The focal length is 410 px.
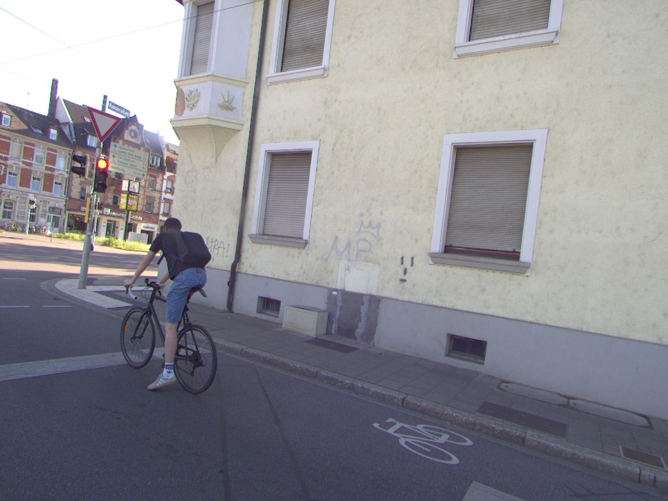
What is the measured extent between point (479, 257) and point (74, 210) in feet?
202

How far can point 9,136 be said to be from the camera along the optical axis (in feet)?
160

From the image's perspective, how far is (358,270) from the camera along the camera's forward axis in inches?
297

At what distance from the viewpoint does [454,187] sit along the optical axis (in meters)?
6.90

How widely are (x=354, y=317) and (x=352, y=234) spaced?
4.83ft

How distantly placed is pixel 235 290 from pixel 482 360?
5.50 meters

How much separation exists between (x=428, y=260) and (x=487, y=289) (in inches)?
40.5

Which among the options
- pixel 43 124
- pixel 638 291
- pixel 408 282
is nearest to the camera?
pixel 638 291

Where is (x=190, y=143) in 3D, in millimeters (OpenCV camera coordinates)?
(-3450, -2455, 9934)

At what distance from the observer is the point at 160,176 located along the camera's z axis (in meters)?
66.0

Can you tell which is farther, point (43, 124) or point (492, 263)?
point (43, 124)

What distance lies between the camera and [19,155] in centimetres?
4986

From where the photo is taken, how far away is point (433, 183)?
690 cm

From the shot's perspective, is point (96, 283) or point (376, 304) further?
point (96, 283)

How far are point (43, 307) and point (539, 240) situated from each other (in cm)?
859

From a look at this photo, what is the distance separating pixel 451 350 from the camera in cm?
665

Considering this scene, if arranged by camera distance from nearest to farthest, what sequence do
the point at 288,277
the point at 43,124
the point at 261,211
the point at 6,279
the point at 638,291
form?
1. the point at 638,291
2. the point at 288,277
3. the point at 261,211
4. the point at 6,279
5. the point at 43,124

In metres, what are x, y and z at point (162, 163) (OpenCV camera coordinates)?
(-27.70, -13.46, 66.66)

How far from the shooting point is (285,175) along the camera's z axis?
28.8 feet

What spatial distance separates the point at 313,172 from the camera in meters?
8.15

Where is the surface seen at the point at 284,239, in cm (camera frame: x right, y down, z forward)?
(-98, -21, 829)

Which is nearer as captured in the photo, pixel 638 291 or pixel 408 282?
pixel 638 291

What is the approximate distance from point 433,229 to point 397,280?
103 cm
